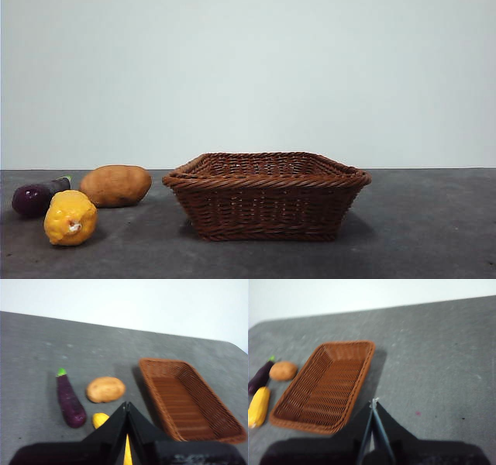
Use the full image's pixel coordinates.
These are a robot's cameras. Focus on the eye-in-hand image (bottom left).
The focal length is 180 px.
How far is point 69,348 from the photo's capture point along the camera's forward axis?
0.579 meters

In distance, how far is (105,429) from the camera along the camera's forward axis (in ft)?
0.294

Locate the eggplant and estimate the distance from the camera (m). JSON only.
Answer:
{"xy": [70, 402], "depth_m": 0.366}

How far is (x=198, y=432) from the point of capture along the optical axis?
43.7 cm

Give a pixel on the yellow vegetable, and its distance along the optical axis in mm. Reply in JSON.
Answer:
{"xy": [100, 419], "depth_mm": 359}

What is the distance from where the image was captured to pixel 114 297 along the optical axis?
28.26 inches

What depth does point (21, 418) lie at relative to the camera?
1.145ft

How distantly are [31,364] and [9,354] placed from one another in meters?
0.069

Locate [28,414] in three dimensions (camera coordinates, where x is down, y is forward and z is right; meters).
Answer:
(0.085, 0.360, -0.201)

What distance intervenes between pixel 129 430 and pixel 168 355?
0.658 m

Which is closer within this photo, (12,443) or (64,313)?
(12,443)

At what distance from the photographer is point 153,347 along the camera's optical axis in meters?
0.750

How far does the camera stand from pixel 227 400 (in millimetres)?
592

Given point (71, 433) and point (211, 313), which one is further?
point (211, 313)

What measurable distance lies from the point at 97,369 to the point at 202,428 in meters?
0.330

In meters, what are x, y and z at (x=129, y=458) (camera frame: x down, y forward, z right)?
(0.149, 0.307, 0.005)

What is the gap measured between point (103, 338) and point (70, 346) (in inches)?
5.75

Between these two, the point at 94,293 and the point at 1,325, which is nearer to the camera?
the point at 1,325

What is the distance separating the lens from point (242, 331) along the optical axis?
104.1 centimetres
